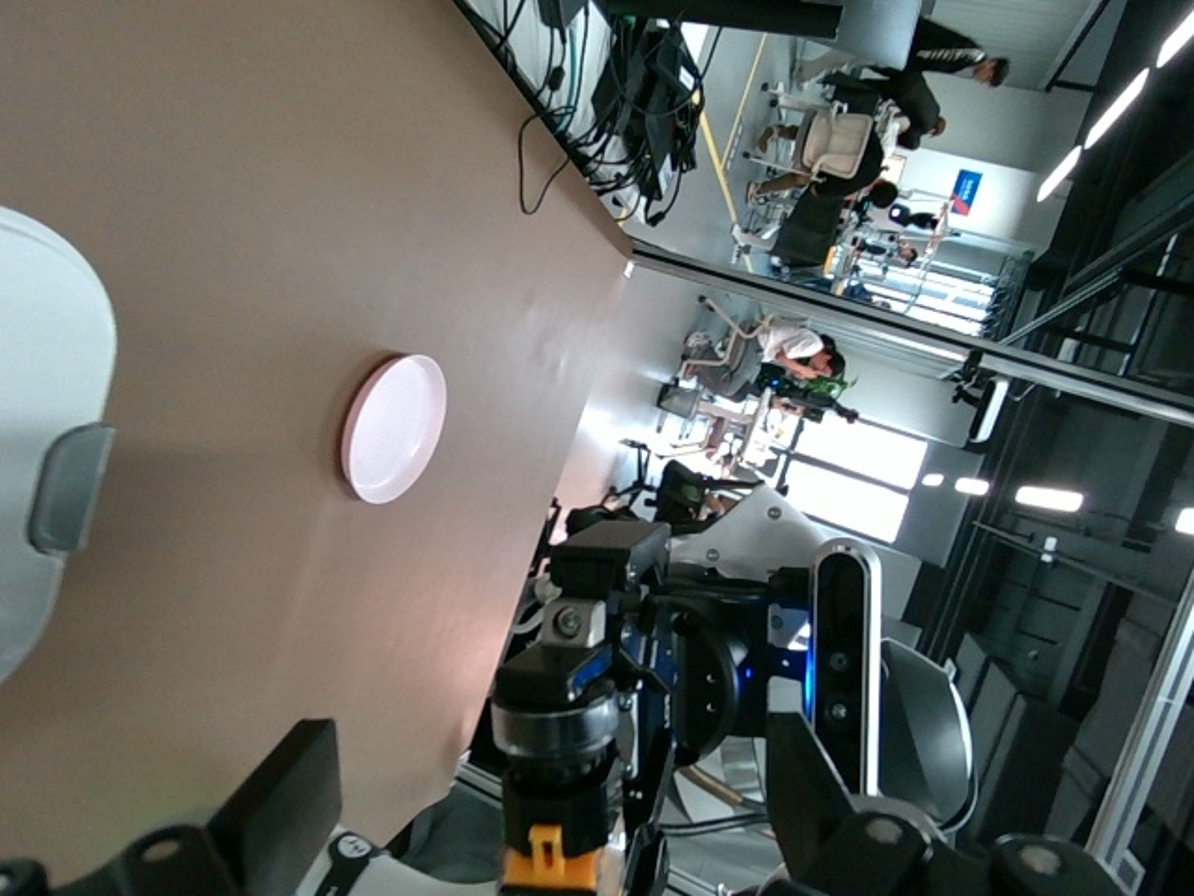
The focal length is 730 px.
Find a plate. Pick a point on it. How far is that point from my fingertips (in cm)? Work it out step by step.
Where the fingertips would meet: pixel (557, 729), depth ≈ 16.4 cm
Plate: pixel (396, 419), depth ≈ 85.9 cm
Ahead = object depth - fingertip depth = 85.9 - 16.4 = 69.5 cm
Right of the fingertips ≈ -23.5 cm
Down from the fingertips ≈ -10.6 cm
Total distance = √(ahead² + right² + down²) = √(69.5² + (-23.5)² + (-10.6)²) = 74.1 cm
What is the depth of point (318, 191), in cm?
63.3
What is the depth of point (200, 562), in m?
0.652
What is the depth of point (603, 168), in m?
1.189
